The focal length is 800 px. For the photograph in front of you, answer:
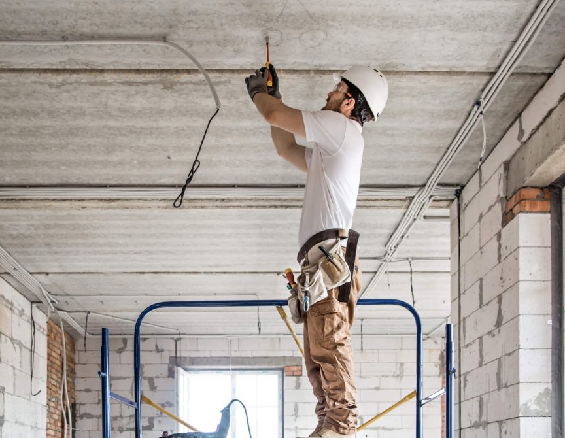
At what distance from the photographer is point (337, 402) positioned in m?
3.35

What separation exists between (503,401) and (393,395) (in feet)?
24.9

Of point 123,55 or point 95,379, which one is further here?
point 95,379

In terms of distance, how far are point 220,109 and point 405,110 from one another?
3.61ft

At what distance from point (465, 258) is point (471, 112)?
1.43 m

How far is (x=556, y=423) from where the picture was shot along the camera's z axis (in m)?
4.38

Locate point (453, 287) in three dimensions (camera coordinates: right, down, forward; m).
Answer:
(1.30, 0.52, 6.06)

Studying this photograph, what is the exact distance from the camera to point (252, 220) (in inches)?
264

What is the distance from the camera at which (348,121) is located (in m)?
3.42

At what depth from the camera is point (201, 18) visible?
12.3 ft

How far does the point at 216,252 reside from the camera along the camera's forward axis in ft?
24.9

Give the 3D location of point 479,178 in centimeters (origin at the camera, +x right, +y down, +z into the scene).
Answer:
(137, -28, 558)

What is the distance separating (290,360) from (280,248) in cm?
490

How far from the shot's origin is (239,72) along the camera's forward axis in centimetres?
429

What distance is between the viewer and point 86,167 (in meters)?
5.58

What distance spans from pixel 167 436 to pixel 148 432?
28.1 feet

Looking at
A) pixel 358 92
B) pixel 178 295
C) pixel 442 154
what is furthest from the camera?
pixel 178 295

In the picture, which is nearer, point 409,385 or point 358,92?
point 358,92

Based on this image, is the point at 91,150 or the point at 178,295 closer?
the point at 91,150

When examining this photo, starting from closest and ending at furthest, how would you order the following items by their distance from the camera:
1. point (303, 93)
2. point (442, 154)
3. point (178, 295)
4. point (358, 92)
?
point (358, 92)
point (303, 93)
point (442, 154)
point (178, 295)

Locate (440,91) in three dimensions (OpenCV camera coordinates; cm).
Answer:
(89, -72, 450)

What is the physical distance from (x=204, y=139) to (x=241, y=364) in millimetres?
7478

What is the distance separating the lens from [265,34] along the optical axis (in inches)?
152
